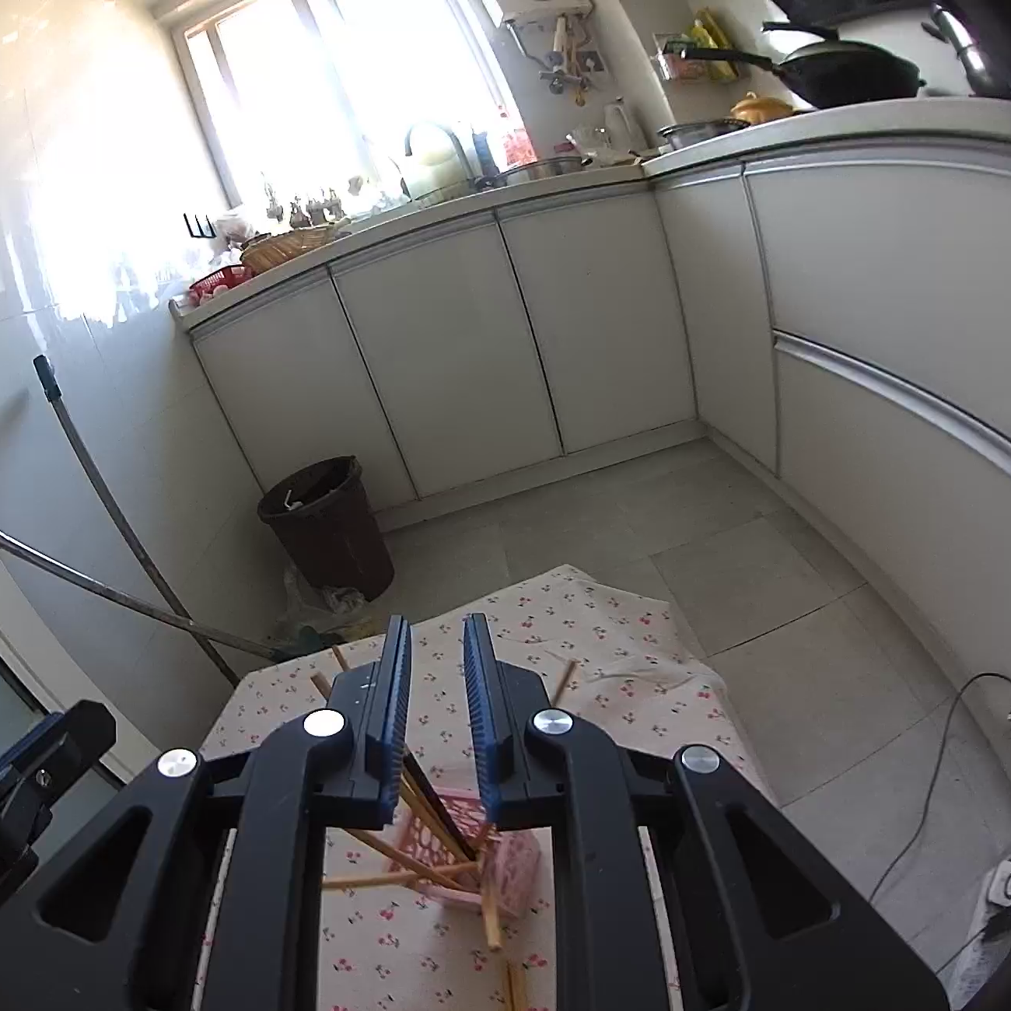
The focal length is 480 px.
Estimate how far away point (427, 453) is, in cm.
121.7
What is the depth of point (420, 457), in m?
1.22
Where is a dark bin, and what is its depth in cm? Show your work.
Location: (334, 538)
Edge pixels: (286, 550), (375, 521)
Size in the image = √((375 − 286)² + (550 − 521)²) = 94 px
Physical size ≈ 21.1 cm
Depth = focal length × physical size / size in the image = 480 × 21.1 / 94 = 107.7 cm
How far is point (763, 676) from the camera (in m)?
0.59
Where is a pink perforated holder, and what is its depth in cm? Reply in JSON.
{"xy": [515, 851], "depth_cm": 24.8}
